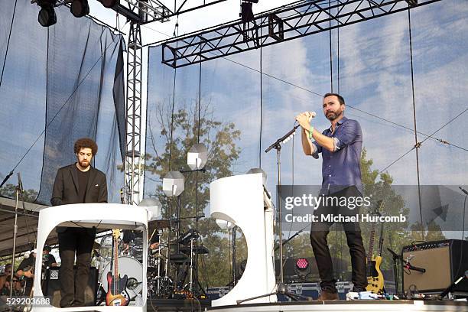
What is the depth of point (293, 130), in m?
3.68
